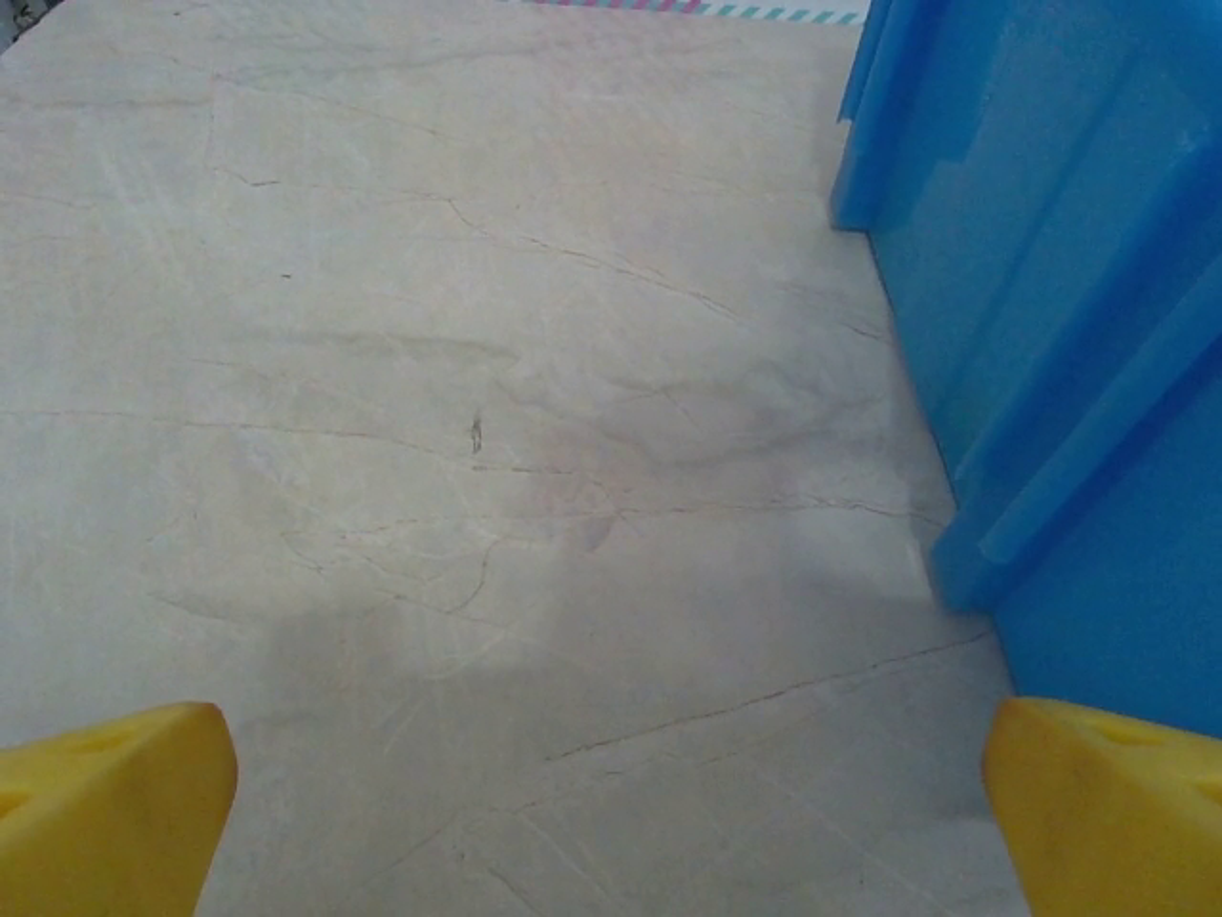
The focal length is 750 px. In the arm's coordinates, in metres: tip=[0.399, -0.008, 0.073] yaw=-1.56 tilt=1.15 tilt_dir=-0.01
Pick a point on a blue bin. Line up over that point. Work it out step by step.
Blue bin: pixel (1028, 180)
Going straight down, the gripper lands at: (588, 850)
Gap right in the image ~ 0.083 m
Gap up in the image ~ 0.104 m
Image right, in the arm's axes = (cos(yaw), sin(yaw)) = (cos(-1.56), sin(-1.56)) = (0.011, -1.000)
Image up, in the arm's axes = (-sin(yaw), cos(yaw)) = (1.000, 0.011)
Move = gap right * image right + gap up * image up = 0.083 * (0.011, -1.000) + 0.104 * (1.000, 0.011) = (0.105, -0.082) m
New position = tip + move = (0.399, -0.008) + (0.105, -0.082) = (0.504, -0.090) m
Length of the move = sqrt(0.105**2 + (-0.082)**2) = 0.133 m
Lined up before moving (within 0.02 m)? 0.133 >= 0.02, so no
